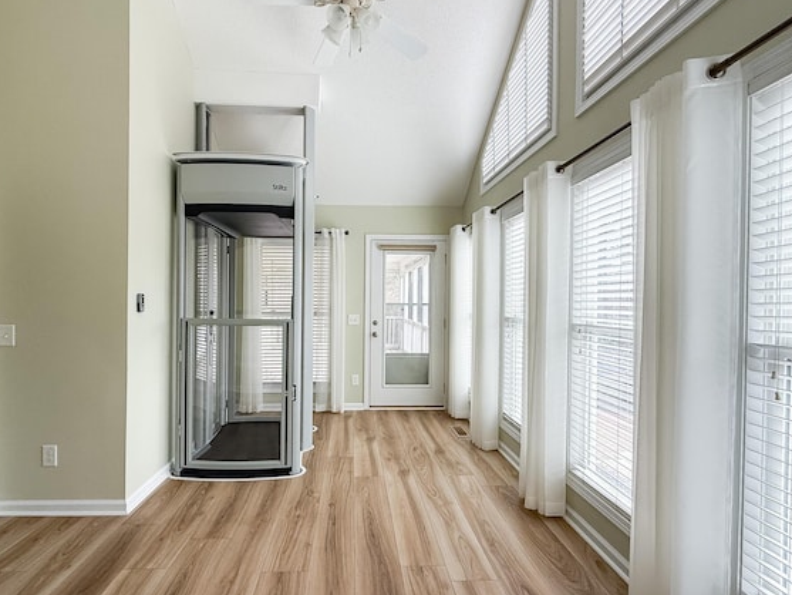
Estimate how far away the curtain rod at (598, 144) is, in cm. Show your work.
Endpoints: (555, 171), (631, 125)
Physical span ≈ 43.2 cm
Span in pixels = √((631 - 555)² + (171 - 125)²) = 89 px
Focal length ≈ 460 px
Depth = focal length × physical span / span in pixels = 460 × 43.2 / 89 = 223.3 cm
